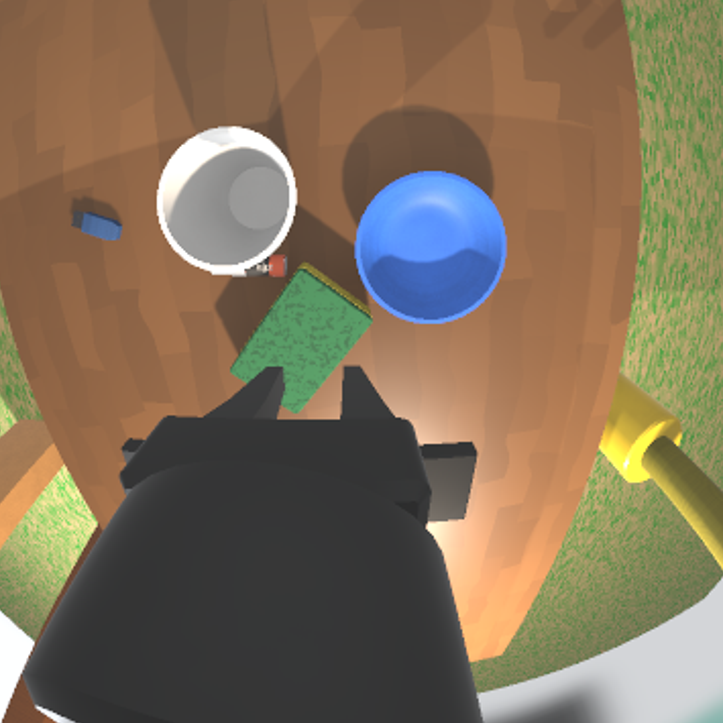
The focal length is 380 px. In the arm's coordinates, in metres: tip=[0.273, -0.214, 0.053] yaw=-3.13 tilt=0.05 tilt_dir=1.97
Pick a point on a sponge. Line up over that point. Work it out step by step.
Sponge: pixel (304, 335)
Spot straight below the gripper: (323, 314)
Error right in the image: about -0.012 m
Error up in the image: about -0.014 m
Image right, in the arm's axes = (cos(yaw), sin(yaw)) = (cos(-3.13), sin(-3.13)) = (-1.000, -0.012)
Image up, in the arm's axes = (-sin(yaw), cos(yaw)) = (0.012, -1.000)
Move = error right * image right + error up * image up = -0.012 * (-1.000, -0.012) + (-0.014) * (0.012, -1.000) = (0.012, 0.014) m
New position = tip + move = (0.273, -0.214) + (0.012, 0.014) = (0.285, -0.200) m
Length of the move = sqrt(0.012^2 + 0.014^2) = 0.018 m
Lined up to begin with (within 0.02 m)? 0.018 < 0.02, so yes
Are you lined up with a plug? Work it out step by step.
Plug: pixel (96, 225)
Spot straight below the gripper: (323, 314)
Error right in the image: about -0.166 m
Error up in the image: about 0.069 m
Image right, in the arm's axes = (cos(yaw), sin(yaw)) = (cos(-3.13), sin(-3.13)) = (-1.000, -0.012)
Image up, in the arm's axes = (-sin(yaw), cos(yaw)) = (0.012, -1.000)
Move = error right * image right + error up * image up = -0.166 * (-1.000, -0.012) + 0.069 * (0.012, -1.000) = (0.167, -0.067) m
New position = tip + move = (0.273, -0.214) + (0.167, -0.067) = (0.440, -0.281) m
Length of the move = sqrt(0.167^2 + (-0.067)^2) = 0.180 m
Lined up (within 0.02 m)? 0.180 >= 0.02, so no
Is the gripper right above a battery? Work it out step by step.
Battery: pixel (267, 267)
Spot straight below the gripper: (323, 314)
Error right in the image: about -0.036 m
Error up in the image: about 0.028 m
Image right, in the arm's axes = (cos(yaw), sin(yaw)) = (cos(-3.13), sin(-3.13)) = (-1.000, -0.012)
Image up, in the arm's axes = (-sin(yaw), cos(yaw)) = (0.012, -1.000)
Move = error right * image right + error up * image up = -0.036 * (-1.000, -0.012) + 0.028 * (0.012, -1.000) = (0.036, -0.028) m
New position = tip + move = (0.273, -0.214) + (0.036, -0.028) = (0.309, -0.242) m
Length of the move = sqrt(0.036^2 + (-0.028)^2) = 0.046 m
Lined up (within 0.02 m)? 0.046 >= 0.02, so no
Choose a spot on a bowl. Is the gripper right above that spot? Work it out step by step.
Bowl: pixel (430, 247)
Spot straight below the gripper: (323, 314)
Error right in the image: about 0.070 m
Error up in the image: about 0.038 m
Image right, in the arm's axes = (cos(yaw), sin(yaw)) = (cos(-3.13), sin(-3.13)) = (-1.000, -0.012)
Image up, in the arm's axes = (-sin(yaw), cos(yaw)) = (0.012, -1.000)
Move = error right * image right + error up * image up = 0.070 * (-1.000, -0.012) + 0.038 * (0.012, -1.000) = (-0.070, -0.039) m
New position = tip + move = (0.273, -0.214) + (-0.070, -0.039) = (0.203, -0.253) m
Length of the move = sqrt((-0.070)^2 + (-0.039)^2) = 0.080 m
Lined up (within 0.02 m)? 0.080 >= 0.02, so no
